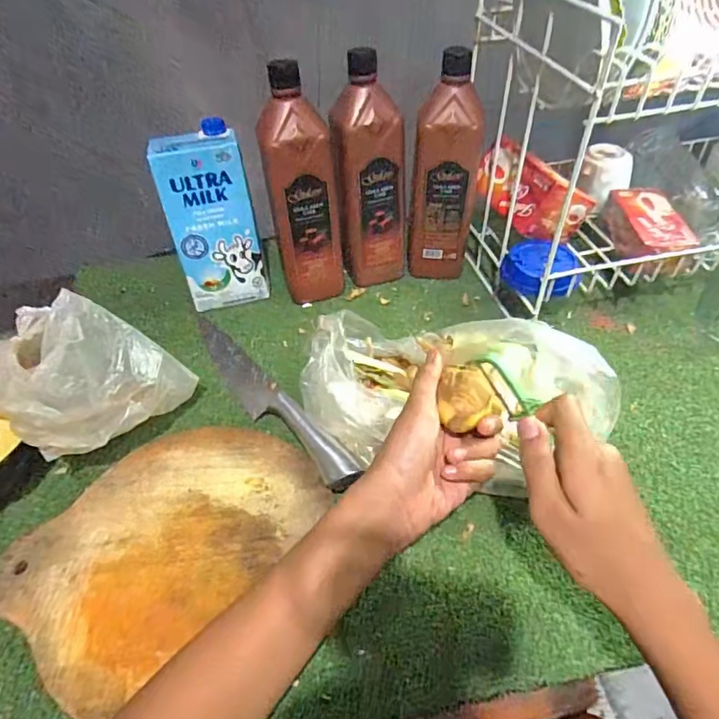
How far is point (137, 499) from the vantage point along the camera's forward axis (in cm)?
43.3

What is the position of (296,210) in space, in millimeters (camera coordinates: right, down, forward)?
(-69, -162, 543)

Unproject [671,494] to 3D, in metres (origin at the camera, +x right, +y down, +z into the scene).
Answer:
(0.276, 0.120, 0.444)

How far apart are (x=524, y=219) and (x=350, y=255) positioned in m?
0.21

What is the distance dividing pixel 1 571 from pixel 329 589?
278mm

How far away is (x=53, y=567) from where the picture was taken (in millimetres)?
399

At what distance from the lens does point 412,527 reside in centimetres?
34.3

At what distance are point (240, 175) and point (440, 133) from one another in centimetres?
22.0

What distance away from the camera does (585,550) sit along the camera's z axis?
300 mm

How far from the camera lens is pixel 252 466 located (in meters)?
0.45

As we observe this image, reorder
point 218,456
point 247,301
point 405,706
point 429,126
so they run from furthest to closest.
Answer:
point 247,301
point 429,126
point 218,456
point 405,706

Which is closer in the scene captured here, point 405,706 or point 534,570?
point 405,706

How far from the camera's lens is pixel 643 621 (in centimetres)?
28.9

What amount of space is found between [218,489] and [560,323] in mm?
429

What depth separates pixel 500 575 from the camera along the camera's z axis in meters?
0.40

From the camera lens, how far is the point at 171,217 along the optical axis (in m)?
0.55

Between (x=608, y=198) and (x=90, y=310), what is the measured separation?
60.4 centimetres

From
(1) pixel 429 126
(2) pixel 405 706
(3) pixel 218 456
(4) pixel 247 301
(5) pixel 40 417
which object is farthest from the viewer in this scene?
(4) pixel 247 301

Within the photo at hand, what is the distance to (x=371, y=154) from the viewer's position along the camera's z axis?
0.54m

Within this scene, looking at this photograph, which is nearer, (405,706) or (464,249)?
(405,706)

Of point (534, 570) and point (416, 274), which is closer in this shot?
point (534, 570)

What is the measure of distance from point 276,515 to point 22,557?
0.678ft

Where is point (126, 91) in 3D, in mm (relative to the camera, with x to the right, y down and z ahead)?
(-477, -550, 1028)
